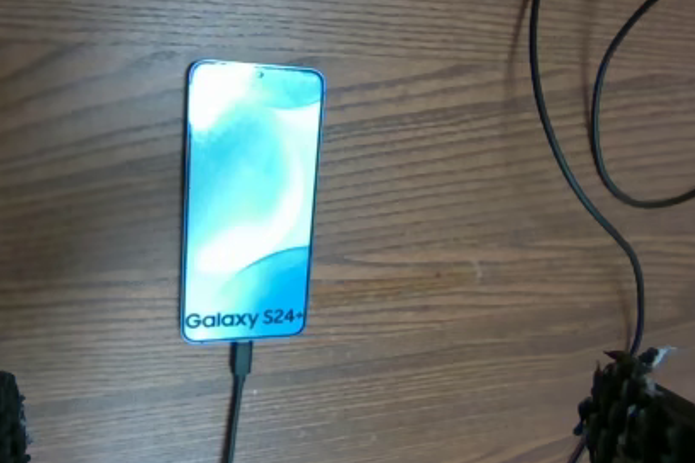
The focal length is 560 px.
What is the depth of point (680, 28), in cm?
39.3
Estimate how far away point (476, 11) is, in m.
0.34
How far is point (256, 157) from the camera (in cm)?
30.6
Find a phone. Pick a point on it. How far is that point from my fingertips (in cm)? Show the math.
Where the fingertips would meet: pixel (285, 402), depth ≈ 9.5 cm
Phone: pixel (252, 102), depth ≈ 29.9 cm
Forward = object depth − fingertip depth = 29.9 − 9.5 = 20.4 cm
Right of the fingertips ≈ -2.0 cm
Down from the fingertips ≈ -9.0 cm
Straight-line distance = √(forward² + right² + down²) = √(20.4² + (-2.0)² + (-9.0)²) = 22.4 cm
